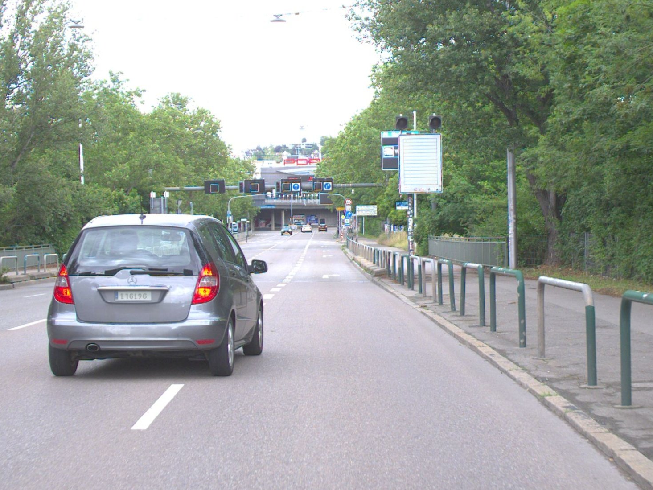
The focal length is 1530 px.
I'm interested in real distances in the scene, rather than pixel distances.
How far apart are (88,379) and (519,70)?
30.9 metres

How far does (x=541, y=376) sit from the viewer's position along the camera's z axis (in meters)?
14.4

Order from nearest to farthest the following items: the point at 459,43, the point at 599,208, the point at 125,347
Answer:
the point at 125,347 → the point at 599,208 → the point at 459,43

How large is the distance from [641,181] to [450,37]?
41.3 ft

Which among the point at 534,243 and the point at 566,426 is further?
the point at 534,243

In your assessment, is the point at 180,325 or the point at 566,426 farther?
the point at 180,325

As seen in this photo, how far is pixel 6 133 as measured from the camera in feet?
261

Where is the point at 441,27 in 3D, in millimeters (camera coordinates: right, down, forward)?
(3309, -6184, 43745)

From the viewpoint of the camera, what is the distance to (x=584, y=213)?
155 feet

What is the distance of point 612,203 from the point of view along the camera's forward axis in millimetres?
40454

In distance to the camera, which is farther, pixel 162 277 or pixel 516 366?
pixel 516 366

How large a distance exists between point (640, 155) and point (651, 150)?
0.86 feet

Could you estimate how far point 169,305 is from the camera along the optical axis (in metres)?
13.5

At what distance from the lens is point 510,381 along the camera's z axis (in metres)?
14.4

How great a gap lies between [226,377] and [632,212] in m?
25.3

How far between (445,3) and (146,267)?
34.1m

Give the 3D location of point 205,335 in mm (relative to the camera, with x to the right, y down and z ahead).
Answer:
(-1064, 796, 13485)

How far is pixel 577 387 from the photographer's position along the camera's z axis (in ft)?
43.9

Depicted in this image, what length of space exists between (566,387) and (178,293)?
3499mm

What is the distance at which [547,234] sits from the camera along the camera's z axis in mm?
52519

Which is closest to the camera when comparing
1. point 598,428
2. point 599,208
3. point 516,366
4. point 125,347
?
point 598,428

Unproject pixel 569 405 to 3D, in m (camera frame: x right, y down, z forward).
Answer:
(1.93, 1.26, 12.16)

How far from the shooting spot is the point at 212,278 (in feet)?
45.0
